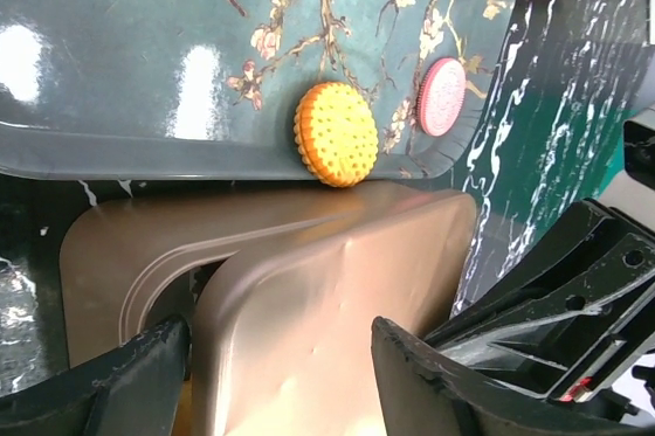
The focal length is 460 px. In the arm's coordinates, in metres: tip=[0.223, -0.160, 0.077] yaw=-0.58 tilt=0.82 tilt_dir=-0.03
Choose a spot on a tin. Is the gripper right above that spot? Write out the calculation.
Tin: at (100, 286)
Spot straight below the gripper: (276, 322)
Offset right in the image ≈ -0.043 m
Offset up in the image ≈ 0.014 m
Image right, in the arm's axes = (cos(yaw), sin(yaw)) = (cos(-0.58), sin(-0.58)) = (0.836, -0.548)
Image up, in the arm's axes = (-sin(yaw), cos(yaw)) = (0.548, 0.836)
Move = offset right · image right + offset up · image up = -0.043 · (0.836, -0.548) + 0.014 · (0.548, 0.836) = (-0.028, 0.035) m
Goal = tip + move = (0.223, -0.160) + (-0.028, 0.035) = (0.195, -0.125) m
Length of the move = √((-0.028)² + 0.035²) = 0.045 m
Lined up (within 0.02 m)? 0.045 ≥ 0.02, so no
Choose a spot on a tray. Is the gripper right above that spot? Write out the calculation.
Tray: at (81, 129)
Spot straight below the gripper: (276, 322)
Offset right in the image ≈ -0.030 m
Offset up in the image ≈ 0.056 m
Image right, in the arm's axes = (cos(yaw), sin(yaw)) = (cos(-0.58), sin(-0.58)) = (0.836, -0.548)
Image up, in the arm's axes = (-sin(yaw), cos(yaw)) = (0.548, 0.836)
Move = offset right · image right + offset up · image up = -0.030 · (0.836, -0.548) + 0.056 · (0.548, 0.836) = (0.006, 0.063) m
Goal = tip + move = (0.223, -0.160) + (0.006, 0.063) = (0.229, -0.097) m
Length of the move = √(0.006² + 0.063²) = 0.063 m
Lined up (within 0.02 m)? 0.063 ≥ 0.02, so no
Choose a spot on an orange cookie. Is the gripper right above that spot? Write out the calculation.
Orange cookie: at (336, 132)
Spot straight below the gripper: (276, 322)
Offset right in the image ≈ 0.073 m
Offset up in the image ≈ 0.045 m
Image right, in the arm's axes = (cos(yaw), sin(yaw)) = (cos(-0.58), sin(-0.58)) = (0.836, -0.548)
Image up, in the arm's axes = (-sin(yaw), cos(yaw)) = (0.548, 0.836)
Move = offset right · image right + offset up · image up = 0.073 · (0.836, -0.548) + 0.045 · (0.548, 0.836) = (0.086, -0.002) m
Goal = tip + move = (0.223, -0.160) + (0.086, -0.002) = (0.309, -0.162) m
Length of the move = √(0.086² + (-0.002)²) = 0.086 m
Lined up (within 0.02 m)? 0.086 ≥ 0.02, so no
